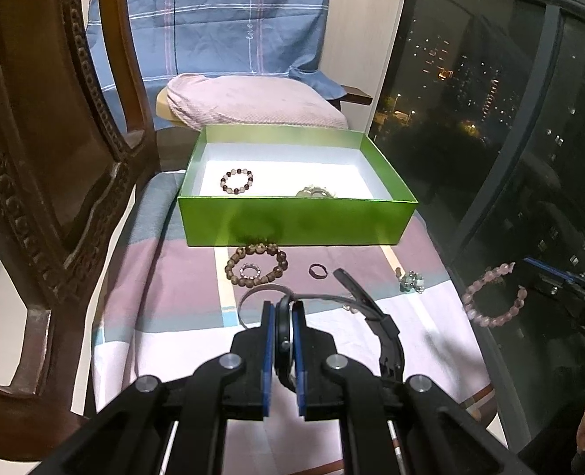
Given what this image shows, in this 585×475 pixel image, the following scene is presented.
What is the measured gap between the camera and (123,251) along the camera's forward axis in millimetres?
251

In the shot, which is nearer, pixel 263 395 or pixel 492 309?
pixel 263 395

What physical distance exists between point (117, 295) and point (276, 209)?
179 mm

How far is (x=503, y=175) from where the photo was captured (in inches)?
23.45

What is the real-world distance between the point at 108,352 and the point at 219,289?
0.429 ft

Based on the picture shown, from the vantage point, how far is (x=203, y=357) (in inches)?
8.30

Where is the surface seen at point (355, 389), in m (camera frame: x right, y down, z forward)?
(0.017, 0.041, 0.063)

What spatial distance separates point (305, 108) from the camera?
0.478 metres

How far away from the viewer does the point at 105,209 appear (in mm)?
206

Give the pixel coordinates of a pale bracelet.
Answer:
(314, 192)

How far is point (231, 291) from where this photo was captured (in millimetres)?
267

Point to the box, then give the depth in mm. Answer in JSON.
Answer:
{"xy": [299, 220], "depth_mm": 294}

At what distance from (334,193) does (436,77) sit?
2.801 feet

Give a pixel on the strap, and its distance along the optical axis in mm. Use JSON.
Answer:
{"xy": [374, 317], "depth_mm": 138}

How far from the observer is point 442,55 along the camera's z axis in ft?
2.460

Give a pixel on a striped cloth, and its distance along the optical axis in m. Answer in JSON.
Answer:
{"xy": [175, 304], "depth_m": 0.243}

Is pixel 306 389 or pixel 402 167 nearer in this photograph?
pixel 306 389

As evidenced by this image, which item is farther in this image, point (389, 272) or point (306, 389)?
point (389, 272)

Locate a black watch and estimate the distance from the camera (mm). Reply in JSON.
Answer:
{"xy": [286, 348], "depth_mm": 98}

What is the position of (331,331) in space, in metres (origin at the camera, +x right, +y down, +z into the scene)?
(0.038, 0.090, 0.249)

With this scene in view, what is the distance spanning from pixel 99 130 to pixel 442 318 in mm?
417

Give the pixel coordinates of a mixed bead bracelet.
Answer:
(237, 181)

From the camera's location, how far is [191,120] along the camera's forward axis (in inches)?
17.40
